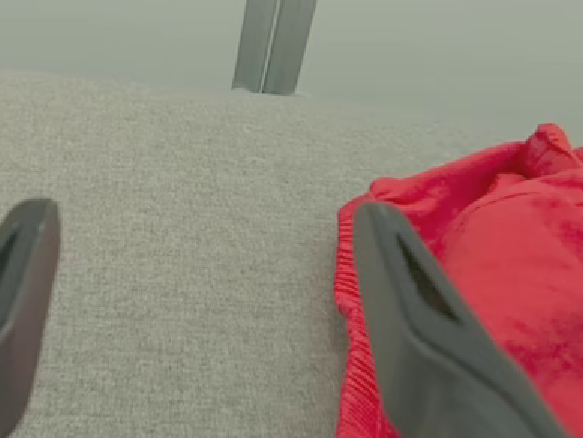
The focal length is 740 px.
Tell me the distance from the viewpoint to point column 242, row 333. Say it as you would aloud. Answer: twenty-eight centimetres
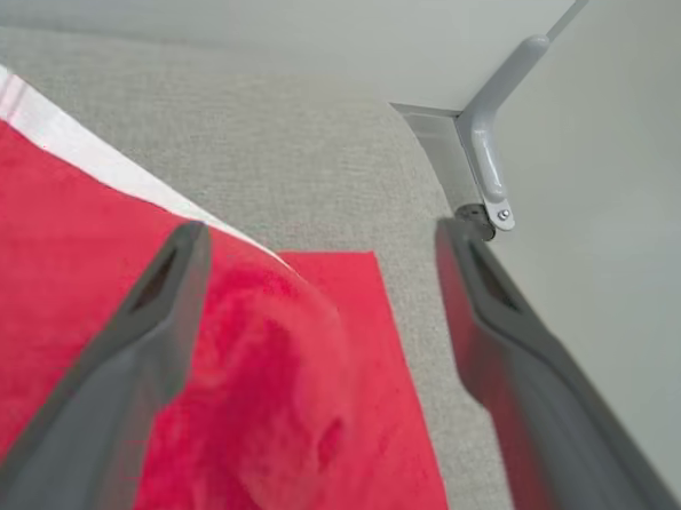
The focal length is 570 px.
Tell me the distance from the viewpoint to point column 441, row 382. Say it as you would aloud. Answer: twenty-nine centimetres
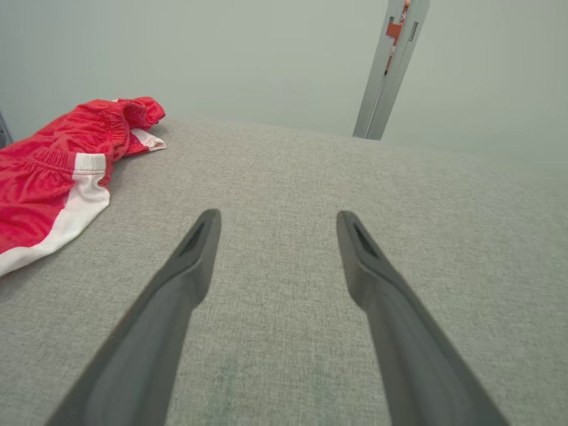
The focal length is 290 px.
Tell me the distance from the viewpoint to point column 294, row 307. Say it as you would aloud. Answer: nineteen centimetres
